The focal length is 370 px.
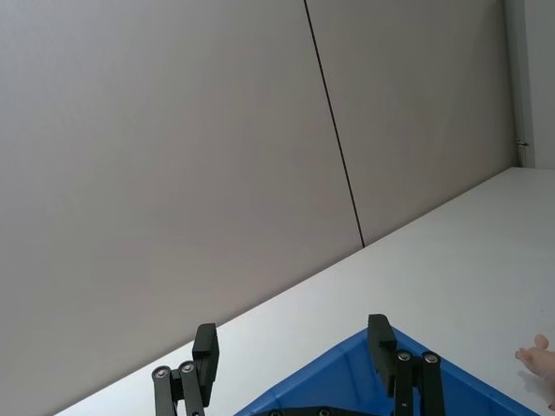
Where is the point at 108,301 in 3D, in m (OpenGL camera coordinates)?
(-0.213, -0.117, -0.460)

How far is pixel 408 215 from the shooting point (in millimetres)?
698

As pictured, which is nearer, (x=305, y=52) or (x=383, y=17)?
(x=305, y=52)

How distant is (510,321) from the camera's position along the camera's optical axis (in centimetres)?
39.9

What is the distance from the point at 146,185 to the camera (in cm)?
46.9

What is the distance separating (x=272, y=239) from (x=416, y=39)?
16.93 inches

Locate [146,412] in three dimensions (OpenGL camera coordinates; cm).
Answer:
(-14.5, -22.7, -40.4)

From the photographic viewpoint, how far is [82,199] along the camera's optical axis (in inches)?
17.15

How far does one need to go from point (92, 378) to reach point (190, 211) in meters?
0.246

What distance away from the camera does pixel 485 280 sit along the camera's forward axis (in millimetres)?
476

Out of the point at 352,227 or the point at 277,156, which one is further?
the point at 352,227

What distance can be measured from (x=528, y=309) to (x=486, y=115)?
483 millimetres

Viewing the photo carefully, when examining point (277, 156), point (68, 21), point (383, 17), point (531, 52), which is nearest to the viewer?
point (68, 21)

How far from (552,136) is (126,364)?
0.849 meters

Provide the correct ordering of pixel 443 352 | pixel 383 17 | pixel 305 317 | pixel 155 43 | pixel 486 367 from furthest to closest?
pixel 383 17 > pixel 305 317 > pixel 155 43 > pixel 443 352 > pixel 486 367

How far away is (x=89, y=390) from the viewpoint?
46.6cm

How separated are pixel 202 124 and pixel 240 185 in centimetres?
10.0

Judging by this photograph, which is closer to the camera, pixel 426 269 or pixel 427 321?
pixel 427 321

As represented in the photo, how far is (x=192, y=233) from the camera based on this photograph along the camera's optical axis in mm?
503

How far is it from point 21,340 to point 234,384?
0.253 m

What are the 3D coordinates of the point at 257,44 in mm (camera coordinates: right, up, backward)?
(-28, 230, -516)

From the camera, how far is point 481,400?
0.258m

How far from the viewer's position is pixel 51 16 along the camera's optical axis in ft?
1.319
